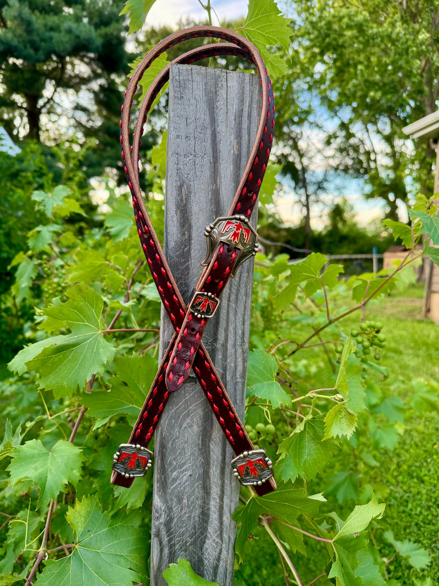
The scene depth at the green grape leaf @ 71,347 is 50.9 cm.
Looking through the camera, the cluster of green grapes @ 367,339 is about 69.2 cm away.
From where the picture was taken, the vine stem @ 356,306 is about 70.1 cm away.
Of the point at 303,448 and the point at 344,485, the camera is farther from the point at 344,485.
Relative to the camera, the point at 181,155 sits at a depth of 42.2 cm.
The camera sees the point at 234,237 at a depth of 38.7 cm.
